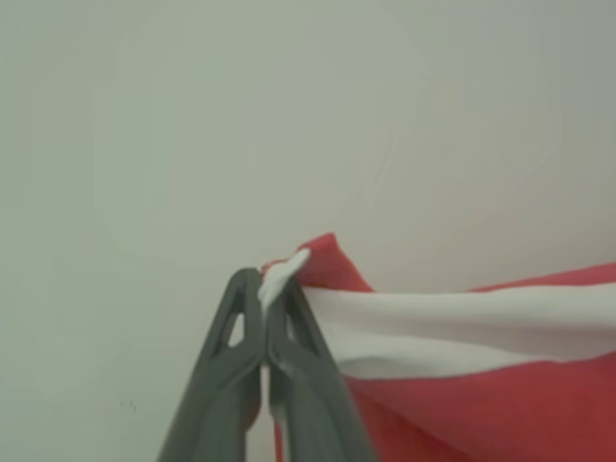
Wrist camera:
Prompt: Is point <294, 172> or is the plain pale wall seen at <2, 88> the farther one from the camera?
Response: Point <294, 172>.

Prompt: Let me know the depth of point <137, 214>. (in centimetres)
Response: Approx. 21.5 cm.

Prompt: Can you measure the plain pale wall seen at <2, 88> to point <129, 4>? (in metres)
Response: Approx. 0.063 m.

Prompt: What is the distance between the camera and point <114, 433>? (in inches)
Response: Approx. 9.9 in.

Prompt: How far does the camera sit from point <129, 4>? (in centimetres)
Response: Approx. 20.1 cm.

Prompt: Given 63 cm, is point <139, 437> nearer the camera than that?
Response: Yep.

